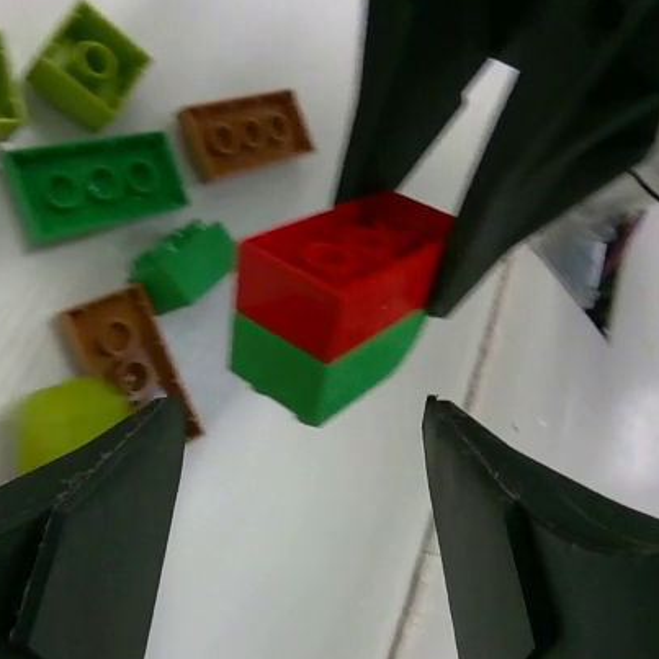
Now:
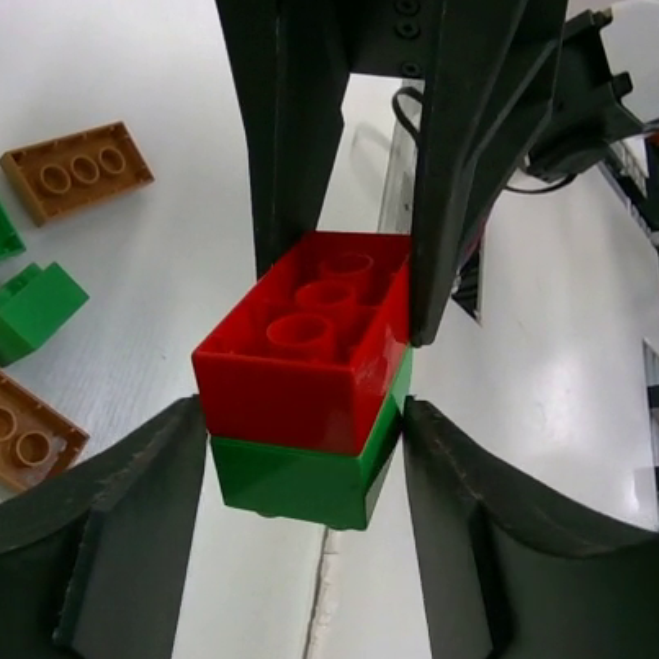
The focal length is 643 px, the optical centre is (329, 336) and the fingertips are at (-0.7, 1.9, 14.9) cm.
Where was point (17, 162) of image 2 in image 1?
[193, 118]
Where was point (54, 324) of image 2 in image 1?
[210, 281]
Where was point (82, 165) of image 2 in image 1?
[251, 129]
